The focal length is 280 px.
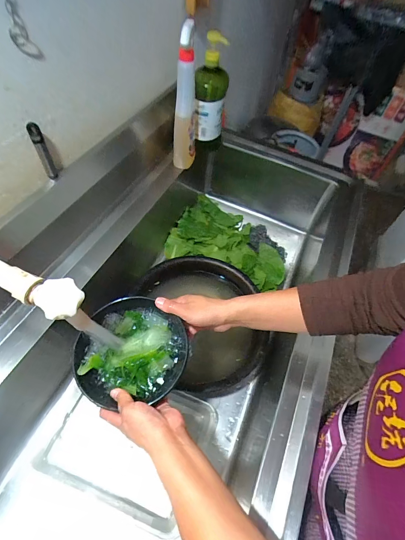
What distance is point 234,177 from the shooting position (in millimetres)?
1011

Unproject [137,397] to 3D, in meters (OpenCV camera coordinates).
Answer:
(-0.097, 0.192, 0.428)

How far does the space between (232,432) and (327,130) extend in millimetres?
2197

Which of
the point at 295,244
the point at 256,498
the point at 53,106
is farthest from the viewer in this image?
the point at 295,244

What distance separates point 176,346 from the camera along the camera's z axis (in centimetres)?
46.2

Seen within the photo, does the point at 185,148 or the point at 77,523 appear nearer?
the point at 77,523

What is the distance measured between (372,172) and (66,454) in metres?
2.572

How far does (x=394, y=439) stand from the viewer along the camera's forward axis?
0.718ft

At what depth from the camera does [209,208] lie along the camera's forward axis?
1027 mm

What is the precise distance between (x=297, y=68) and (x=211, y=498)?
2.091 m

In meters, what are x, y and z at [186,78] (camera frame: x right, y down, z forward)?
(-0.037, -0.431, 0.643)

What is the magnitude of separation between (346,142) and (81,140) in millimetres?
2451

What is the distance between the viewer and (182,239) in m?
0.914

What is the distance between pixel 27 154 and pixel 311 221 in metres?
0.841

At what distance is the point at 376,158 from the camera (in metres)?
2.246

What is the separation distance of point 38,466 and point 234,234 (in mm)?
779

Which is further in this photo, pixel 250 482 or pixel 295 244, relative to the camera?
pixel 295 244

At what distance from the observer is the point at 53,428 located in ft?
1.959

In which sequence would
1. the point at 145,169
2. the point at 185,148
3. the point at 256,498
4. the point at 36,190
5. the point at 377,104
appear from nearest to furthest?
the point at 256,498 < the point at 36,190 < the point at 185,148 < the point at 145,169 < the point at 377,104

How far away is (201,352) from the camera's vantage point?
0.672m

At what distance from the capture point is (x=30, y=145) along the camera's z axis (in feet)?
1.542

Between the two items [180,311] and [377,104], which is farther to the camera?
[377,104]

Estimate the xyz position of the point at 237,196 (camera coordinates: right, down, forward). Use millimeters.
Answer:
(133, -277, 1071)
